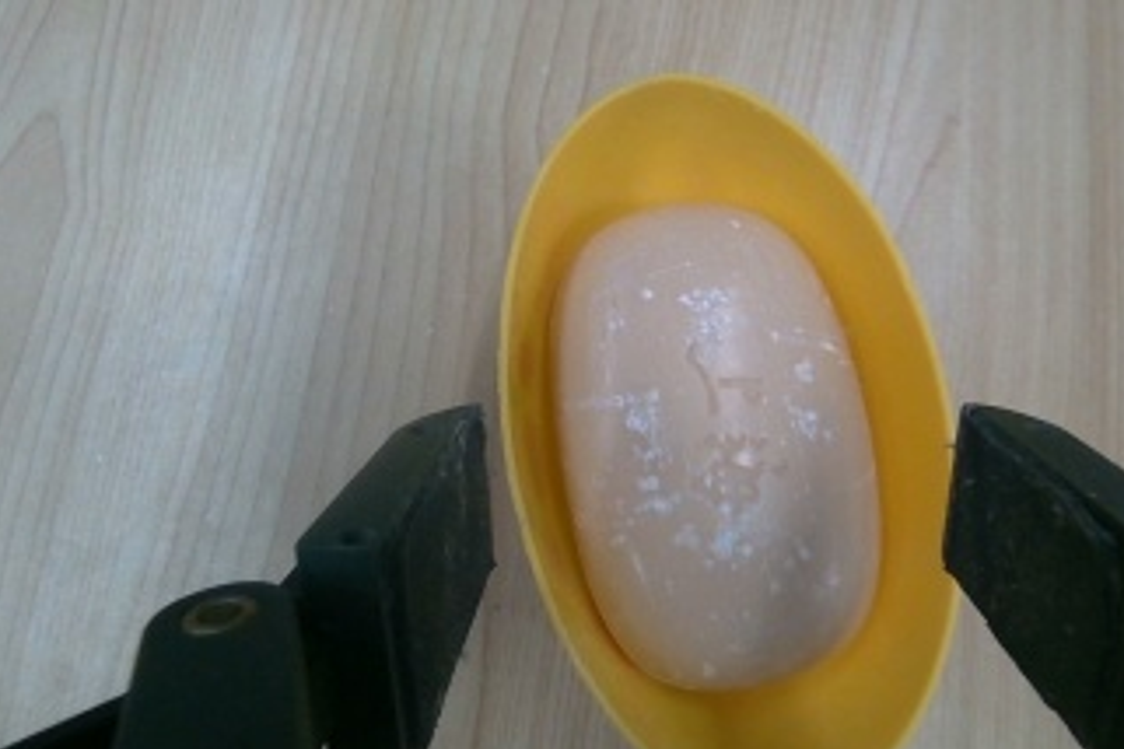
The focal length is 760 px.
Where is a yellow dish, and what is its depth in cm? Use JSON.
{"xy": [779, 747], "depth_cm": 12.9}
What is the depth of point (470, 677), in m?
0.17
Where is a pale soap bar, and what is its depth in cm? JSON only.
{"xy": [719, 481], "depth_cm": 13.0}
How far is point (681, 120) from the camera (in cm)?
14.5
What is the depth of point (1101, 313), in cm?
19.8
